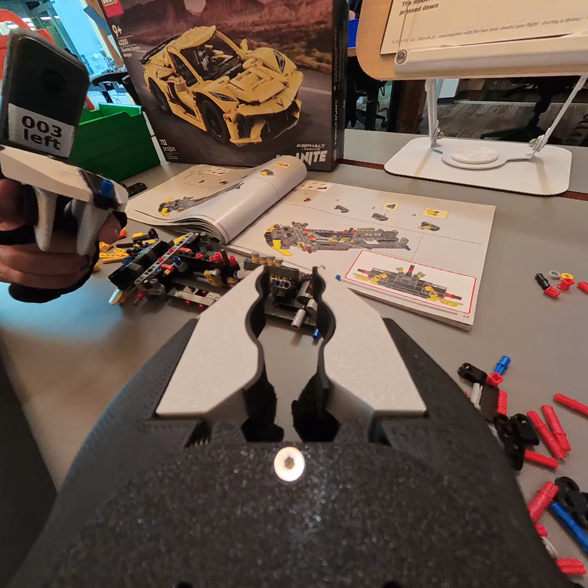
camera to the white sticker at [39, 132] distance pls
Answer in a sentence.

From the viewpoint of this photo, the white sticker at [39, 132] is 210 mm away.

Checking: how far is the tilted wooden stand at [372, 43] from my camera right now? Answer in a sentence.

From the look of it, the tilted wooden stand at [372, 43] is 308 mm from the camera.

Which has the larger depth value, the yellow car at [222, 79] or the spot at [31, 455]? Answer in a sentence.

Between the yellow car at [222, 79] and the spot at [31, 455], the greater distance from the camera belongs to the yellow car at [222, 79].

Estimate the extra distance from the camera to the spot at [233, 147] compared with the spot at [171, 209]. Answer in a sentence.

How much farther the spot at [233, 147] is than the spot at [171, 209] from the camera: 71 mm.

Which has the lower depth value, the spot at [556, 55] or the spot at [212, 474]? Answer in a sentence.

Of the two, the spot at [556, 55] and the spot at [212, 474], the one nearest the camera is the spot at [212, 474].

